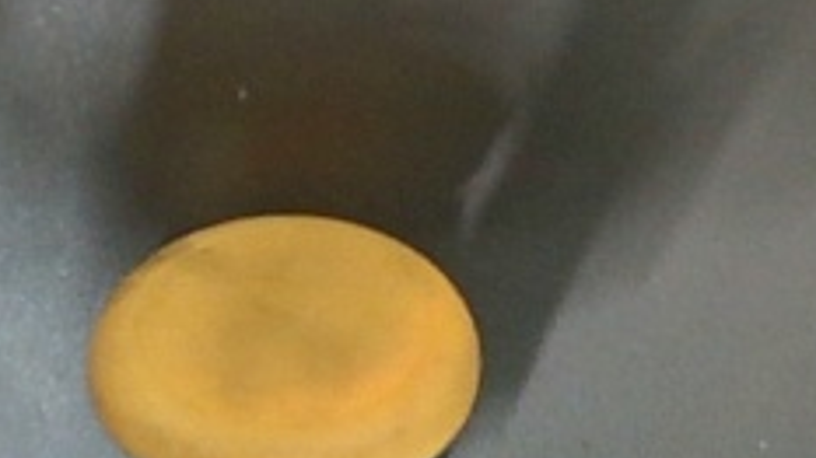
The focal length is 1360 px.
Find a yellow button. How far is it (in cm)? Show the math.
Position in the image: (281, 358)
Edges: (92, 363), (478, 363)
Span in the image = 478 - 92 = 386 px
Physical span ≈ 3.7 cm
Depth = focal length · physical span / span in the image = 1360 · 3.7 / 386 = 13.0 cm
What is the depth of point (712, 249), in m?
0.160
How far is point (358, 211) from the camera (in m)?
0.151
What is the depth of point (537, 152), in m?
0.150
